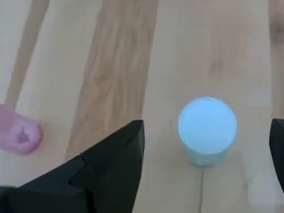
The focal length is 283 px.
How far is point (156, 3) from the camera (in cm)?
22.9
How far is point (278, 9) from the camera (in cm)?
22.3
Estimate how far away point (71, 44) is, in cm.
21.6
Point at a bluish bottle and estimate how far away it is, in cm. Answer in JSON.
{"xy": [206, 130], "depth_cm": 12.4}
